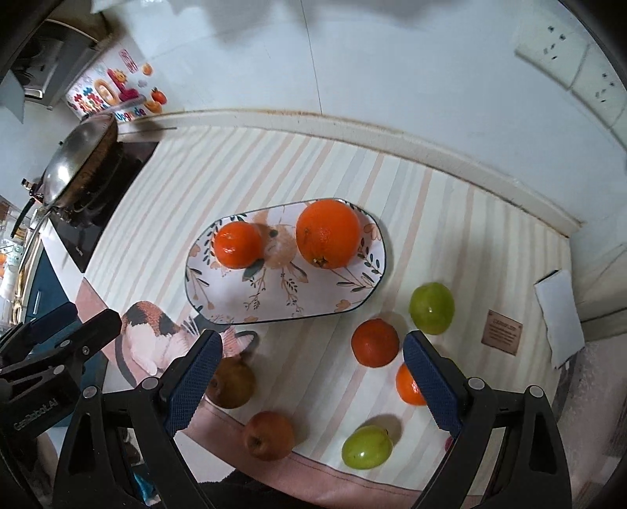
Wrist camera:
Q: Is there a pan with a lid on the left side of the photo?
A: Yes, there is
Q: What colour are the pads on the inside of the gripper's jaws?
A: The pads are dark blue.
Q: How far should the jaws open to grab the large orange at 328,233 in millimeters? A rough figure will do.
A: 75
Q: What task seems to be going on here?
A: Sorting fruit onto a plate
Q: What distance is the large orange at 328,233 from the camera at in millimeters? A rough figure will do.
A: 255
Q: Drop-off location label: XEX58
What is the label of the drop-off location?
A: The drop-off location is labelled XEX58.
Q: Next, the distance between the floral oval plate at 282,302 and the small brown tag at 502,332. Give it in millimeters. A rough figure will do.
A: 318
